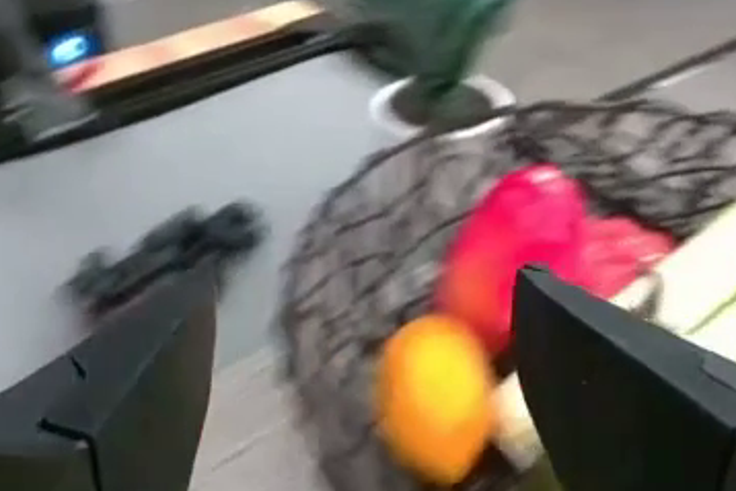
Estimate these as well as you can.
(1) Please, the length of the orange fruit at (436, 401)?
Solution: 3.0 inches
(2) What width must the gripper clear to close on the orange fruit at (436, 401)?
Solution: 2.1 inches
